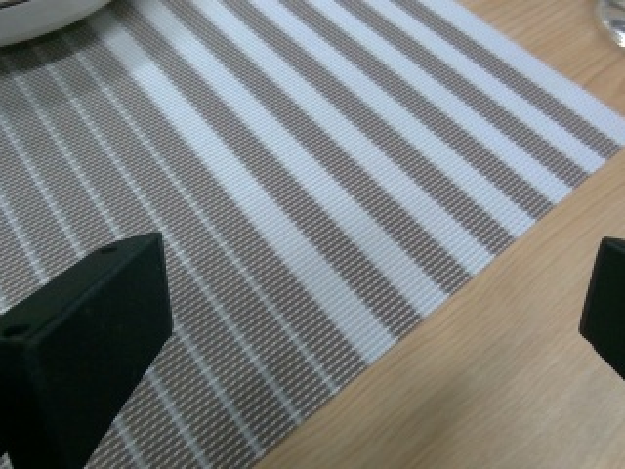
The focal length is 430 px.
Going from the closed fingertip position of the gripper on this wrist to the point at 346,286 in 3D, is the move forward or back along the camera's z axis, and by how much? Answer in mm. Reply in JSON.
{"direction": "forward", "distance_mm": 22}

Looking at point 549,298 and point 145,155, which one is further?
point 145,155

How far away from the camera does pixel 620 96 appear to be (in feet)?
0.579

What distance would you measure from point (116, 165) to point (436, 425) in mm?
139

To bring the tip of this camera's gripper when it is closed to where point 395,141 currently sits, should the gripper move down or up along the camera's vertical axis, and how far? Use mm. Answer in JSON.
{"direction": "up", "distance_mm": 44}

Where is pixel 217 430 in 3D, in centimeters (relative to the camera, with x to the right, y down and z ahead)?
(-2.5, 5.3, 11.6)

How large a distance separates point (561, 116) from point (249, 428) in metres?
0.168

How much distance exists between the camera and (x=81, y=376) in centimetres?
6.4

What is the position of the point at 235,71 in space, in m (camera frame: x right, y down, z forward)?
(-0.033, -0.070, 0.183)

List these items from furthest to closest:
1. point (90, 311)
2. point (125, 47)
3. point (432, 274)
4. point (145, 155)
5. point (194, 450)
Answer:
point (125, 47), point (145, 155), point (432, 274), point (194, 450), point (90, 311)

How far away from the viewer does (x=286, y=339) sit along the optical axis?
0.418 ft

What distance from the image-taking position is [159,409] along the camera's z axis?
0.118 m

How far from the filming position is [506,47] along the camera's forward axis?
0.628 feet

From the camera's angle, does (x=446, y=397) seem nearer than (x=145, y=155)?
Yes

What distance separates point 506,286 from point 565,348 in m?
0.025

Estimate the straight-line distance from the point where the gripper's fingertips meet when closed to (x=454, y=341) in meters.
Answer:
0.039

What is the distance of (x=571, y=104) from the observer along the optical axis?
6.86 inches

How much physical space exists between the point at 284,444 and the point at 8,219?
118mm

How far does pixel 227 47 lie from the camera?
0.625 ft

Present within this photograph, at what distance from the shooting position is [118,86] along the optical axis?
179mm

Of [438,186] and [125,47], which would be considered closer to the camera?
[438,186]

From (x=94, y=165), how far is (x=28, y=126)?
0.035m

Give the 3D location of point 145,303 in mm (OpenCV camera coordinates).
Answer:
(-31, 13, 80)

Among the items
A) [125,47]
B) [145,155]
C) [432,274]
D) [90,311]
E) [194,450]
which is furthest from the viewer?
[125,47]

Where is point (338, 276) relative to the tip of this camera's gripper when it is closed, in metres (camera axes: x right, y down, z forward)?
(-0.007, 0.006, 0.024)

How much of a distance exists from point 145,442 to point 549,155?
0.169 metres

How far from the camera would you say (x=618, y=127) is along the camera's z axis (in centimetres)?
16.8
